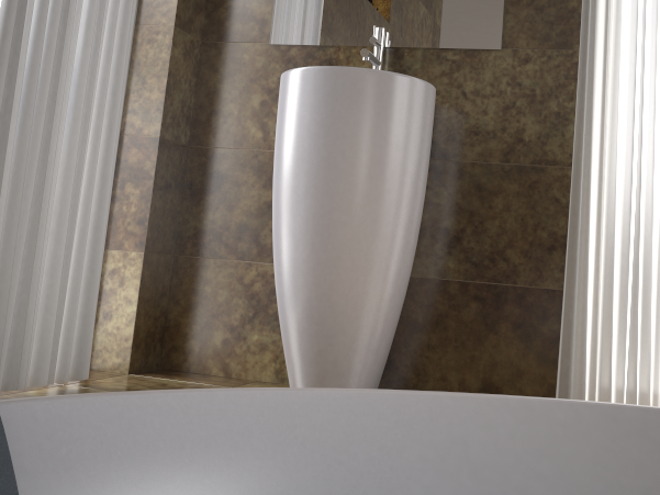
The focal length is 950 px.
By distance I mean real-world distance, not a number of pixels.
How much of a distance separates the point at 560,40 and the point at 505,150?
379 mm

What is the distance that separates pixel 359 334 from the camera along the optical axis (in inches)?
103

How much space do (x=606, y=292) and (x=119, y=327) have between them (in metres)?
1.44

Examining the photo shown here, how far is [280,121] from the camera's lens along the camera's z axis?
2678mm

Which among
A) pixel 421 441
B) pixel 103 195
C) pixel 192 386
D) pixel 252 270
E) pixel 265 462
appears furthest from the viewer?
pixel 252 270

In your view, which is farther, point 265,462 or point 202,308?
point 202,308

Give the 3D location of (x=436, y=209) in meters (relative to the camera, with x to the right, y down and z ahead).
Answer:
(0.32, -0.12, 2.90)

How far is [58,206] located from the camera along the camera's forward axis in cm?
243

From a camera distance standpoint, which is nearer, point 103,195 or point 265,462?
point 265,462

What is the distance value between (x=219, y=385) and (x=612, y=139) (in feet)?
4.40

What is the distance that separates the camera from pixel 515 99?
112 inches

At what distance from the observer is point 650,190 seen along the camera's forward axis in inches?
105

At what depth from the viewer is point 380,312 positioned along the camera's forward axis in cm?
262

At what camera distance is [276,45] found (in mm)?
3084

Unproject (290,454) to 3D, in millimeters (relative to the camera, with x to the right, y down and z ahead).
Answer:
(-46, 247, 1223)

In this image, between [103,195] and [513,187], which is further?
[513,187]

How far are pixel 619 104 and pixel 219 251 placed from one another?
4.38 ft

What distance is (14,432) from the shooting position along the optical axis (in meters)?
1.00

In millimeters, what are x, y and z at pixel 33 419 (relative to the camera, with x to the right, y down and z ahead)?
(-298, 169, 1022)

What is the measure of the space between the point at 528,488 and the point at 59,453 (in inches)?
24.5

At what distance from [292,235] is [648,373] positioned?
104 centimetres

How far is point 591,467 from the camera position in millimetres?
1348

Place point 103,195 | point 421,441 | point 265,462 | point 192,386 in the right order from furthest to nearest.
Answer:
point 192,386 > point 103,195 > point 421,441 > point 265,462
